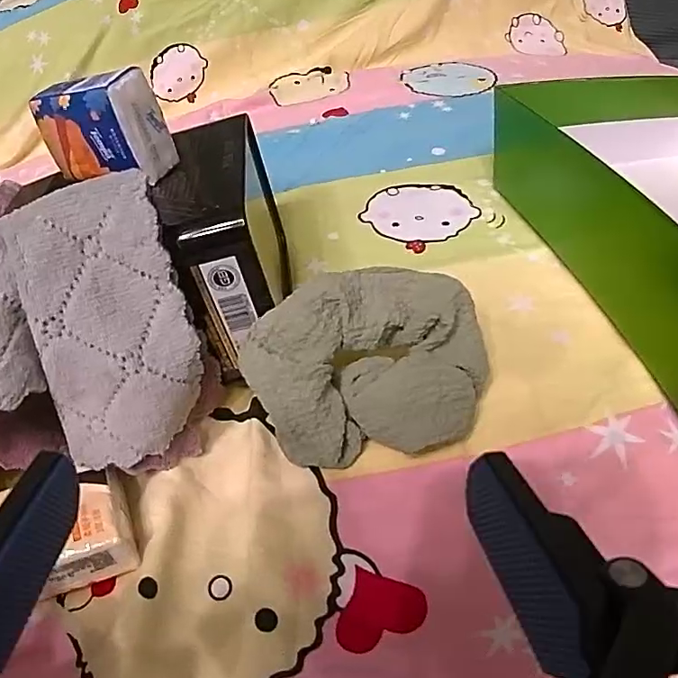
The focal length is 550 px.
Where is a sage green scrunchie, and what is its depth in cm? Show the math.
Location: (412, 402)
Edges: (249, 386), (483, 343)
Size in pixels = sqrt((483 - 249)^2 + (386 - 343)^2) = 238 px
Actual size ≈ 9.7 cm
Depth = focal length * actual size / size in pixels = 550 * 9.7 / 238 = 22.4 cm
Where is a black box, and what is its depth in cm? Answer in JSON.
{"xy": [222, 236], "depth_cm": 20.7}
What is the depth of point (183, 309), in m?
0.208
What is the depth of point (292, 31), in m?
0.584
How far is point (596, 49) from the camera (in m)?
0.549
